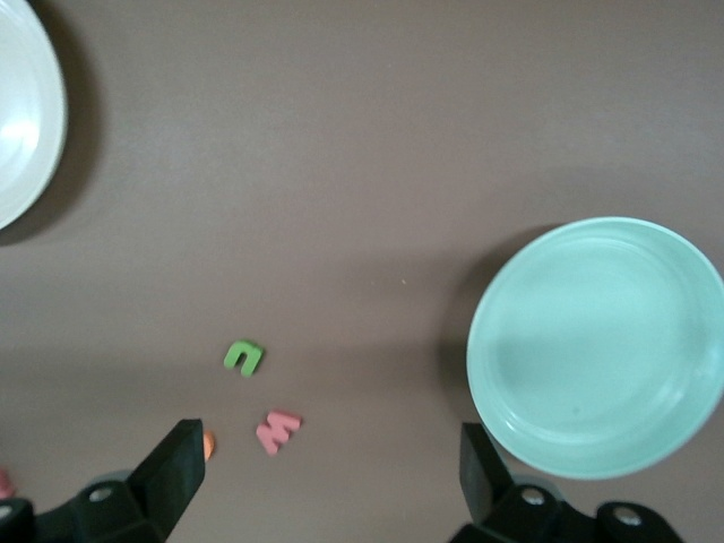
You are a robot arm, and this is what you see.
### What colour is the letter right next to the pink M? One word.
Green

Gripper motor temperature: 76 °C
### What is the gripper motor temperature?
The gripper motor temperature is 76 °C.

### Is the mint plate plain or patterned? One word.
Plain

### What is the remaining forward travel for the fingers to reach the green plate at 596,345, in m? Round it. Answer in a sentence.
Along where the gripper points, the separation between its tips and the green plate at 596,345 is 0.17 meters.

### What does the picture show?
A robot gripper is over a grey-brown surface with a mint-coloured plate, part of a white plate and a few small colourful letter shapes.

